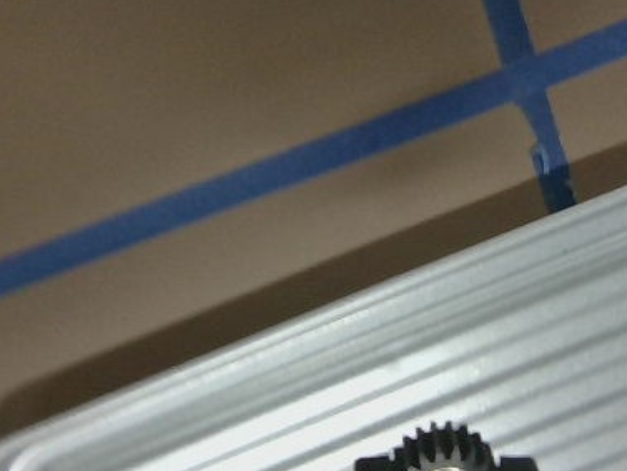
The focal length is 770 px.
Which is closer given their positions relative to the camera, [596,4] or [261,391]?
[596,4]

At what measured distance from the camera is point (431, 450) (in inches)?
6.01

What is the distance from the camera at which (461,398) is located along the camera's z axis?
235 mm

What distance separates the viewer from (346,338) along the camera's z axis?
0.231 metres

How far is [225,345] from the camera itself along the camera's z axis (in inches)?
9.19

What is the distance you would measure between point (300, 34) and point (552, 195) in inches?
3.42

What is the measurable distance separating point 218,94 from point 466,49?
0.071 m

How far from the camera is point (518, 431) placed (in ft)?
0.777

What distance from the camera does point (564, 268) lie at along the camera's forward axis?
0.226 metres

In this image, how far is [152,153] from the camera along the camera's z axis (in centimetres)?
22.3

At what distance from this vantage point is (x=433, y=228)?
226mm

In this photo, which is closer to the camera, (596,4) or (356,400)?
(596,4)

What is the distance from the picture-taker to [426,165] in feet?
0.728

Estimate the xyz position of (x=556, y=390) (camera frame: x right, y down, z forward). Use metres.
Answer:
(0.075, 0.048, 0.234)

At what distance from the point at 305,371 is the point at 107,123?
0.091m

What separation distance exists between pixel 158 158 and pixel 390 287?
7.5cm

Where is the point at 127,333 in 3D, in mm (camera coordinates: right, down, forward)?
(-54, 29, 233)

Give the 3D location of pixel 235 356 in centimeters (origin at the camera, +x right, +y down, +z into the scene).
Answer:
(-2.3, 3.6, 23.0)

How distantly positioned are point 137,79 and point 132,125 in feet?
0.042
